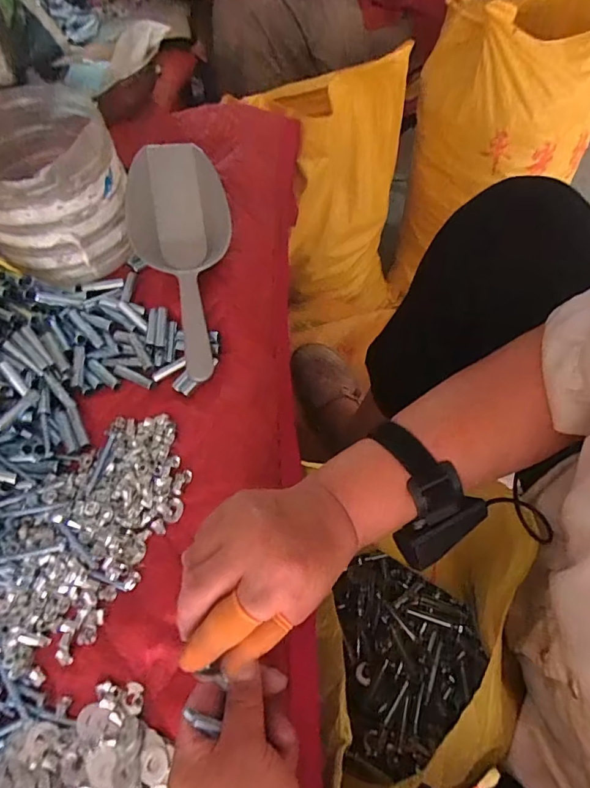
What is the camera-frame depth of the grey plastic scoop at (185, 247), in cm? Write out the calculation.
Edge pixels: (192, 144), (192, 381)
Physical size across the line of sight ≈ 25.1 cm
Size in the image = 381 − 144 = 237 px
Focal length ≈ 470 px
Distance from the camera = focal length × physical size / size in the image = 470 × 25.1 / 237 = 49.8 cm
